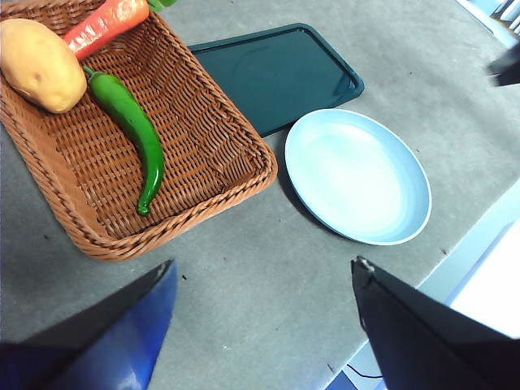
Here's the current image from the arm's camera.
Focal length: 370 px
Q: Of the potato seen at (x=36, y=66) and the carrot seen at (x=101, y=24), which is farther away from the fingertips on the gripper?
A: The carrot
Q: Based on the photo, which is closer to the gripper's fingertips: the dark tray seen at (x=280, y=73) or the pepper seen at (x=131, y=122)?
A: The pepper
